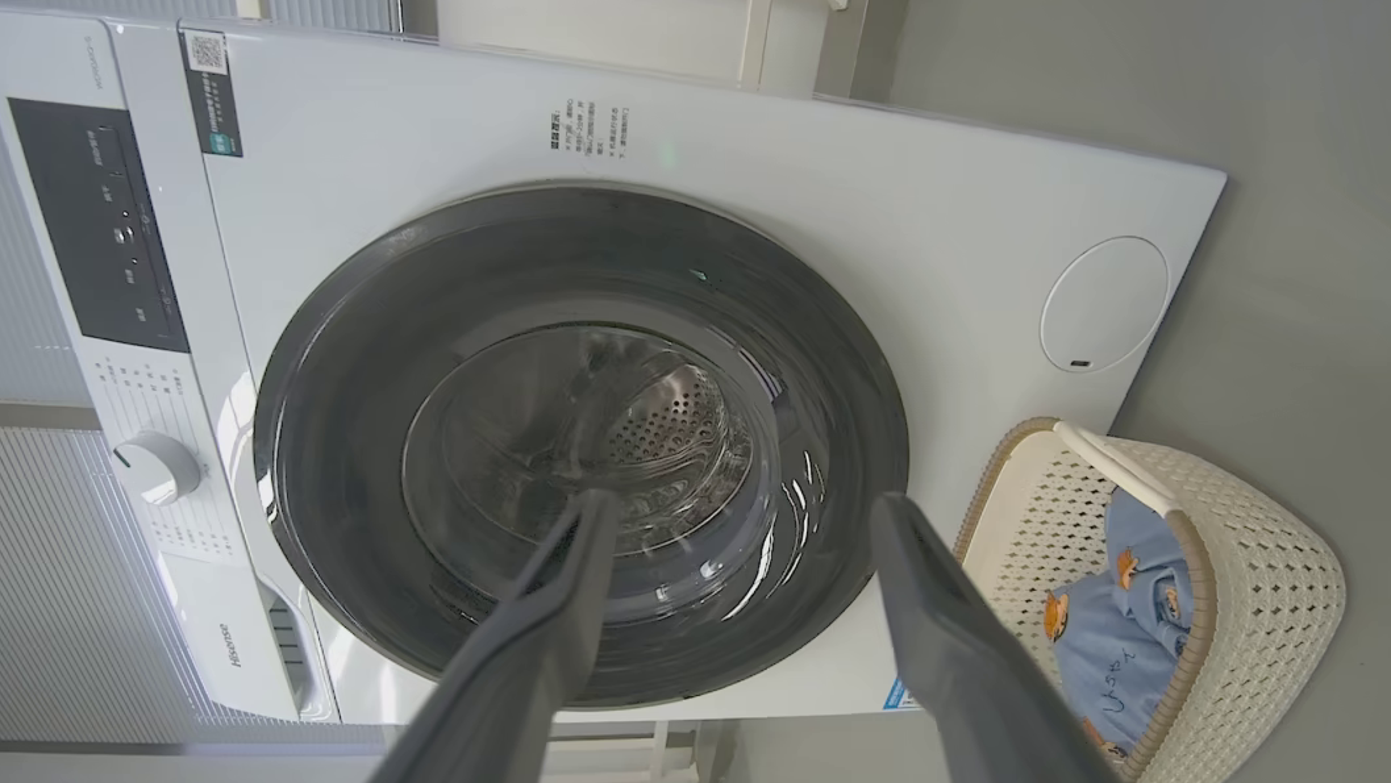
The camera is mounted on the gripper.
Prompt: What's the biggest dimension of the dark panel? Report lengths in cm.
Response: 15 cm.

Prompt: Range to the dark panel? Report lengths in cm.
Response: 38 cm.

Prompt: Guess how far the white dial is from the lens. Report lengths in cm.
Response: 45 cm.

